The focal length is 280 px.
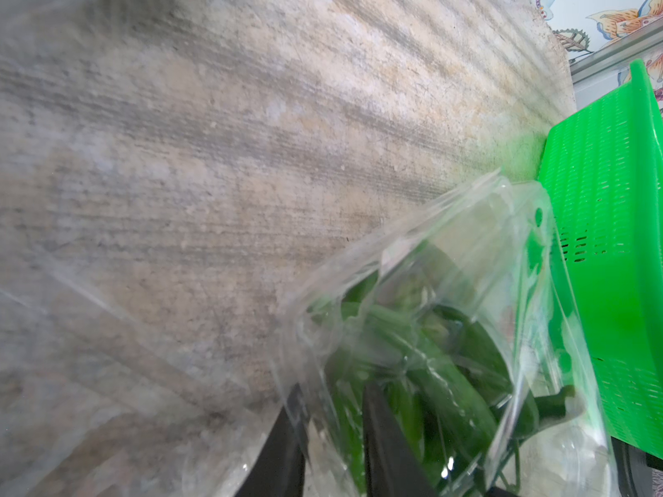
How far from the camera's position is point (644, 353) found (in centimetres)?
16.3

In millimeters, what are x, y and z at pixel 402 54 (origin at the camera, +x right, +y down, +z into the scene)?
(53, -135, 204)

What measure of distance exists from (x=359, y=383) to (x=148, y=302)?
8.3 cm

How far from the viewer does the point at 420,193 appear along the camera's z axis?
0.640 ft

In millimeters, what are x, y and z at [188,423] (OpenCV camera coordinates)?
(-51, 58, 102)

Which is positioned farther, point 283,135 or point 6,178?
point 283,135

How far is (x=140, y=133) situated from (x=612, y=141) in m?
0.365

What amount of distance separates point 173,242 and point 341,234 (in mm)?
79

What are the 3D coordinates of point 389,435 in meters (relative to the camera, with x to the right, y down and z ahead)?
(0.015, 0.044, 0.071)

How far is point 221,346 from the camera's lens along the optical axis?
11.1 cm

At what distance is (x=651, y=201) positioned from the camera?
0.588ft

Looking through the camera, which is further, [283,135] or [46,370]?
[283,135]

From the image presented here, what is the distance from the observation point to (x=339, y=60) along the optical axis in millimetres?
166

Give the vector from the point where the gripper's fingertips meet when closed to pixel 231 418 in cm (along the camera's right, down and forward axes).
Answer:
(-4.0, 1.3, 1.4)

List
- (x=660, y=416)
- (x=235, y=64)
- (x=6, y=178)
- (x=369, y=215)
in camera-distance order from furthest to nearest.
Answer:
(x=660, y=416) → (x=369, y=215) → (x=235, y=64) → (x=6, y=178)

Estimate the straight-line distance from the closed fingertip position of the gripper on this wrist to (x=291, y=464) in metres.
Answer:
0.033

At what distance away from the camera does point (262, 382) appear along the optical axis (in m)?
0.118

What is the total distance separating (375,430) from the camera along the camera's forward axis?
73 mm

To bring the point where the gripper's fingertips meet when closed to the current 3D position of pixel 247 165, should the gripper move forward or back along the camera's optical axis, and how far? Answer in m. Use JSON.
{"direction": "forward", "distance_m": 0.028}

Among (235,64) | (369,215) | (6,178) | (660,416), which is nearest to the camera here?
(6,178)

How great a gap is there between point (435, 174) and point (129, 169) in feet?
0.614

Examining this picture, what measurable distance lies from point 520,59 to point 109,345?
0.492 metres

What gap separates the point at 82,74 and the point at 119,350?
0.088 metres

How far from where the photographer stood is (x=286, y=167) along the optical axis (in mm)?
136

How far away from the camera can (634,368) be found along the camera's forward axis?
0.582 ft

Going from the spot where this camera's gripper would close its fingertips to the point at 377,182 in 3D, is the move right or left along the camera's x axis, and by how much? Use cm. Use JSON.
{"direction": "right", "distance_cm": 2.6}

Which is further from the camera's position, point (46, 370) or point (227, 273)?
point (227, 273)
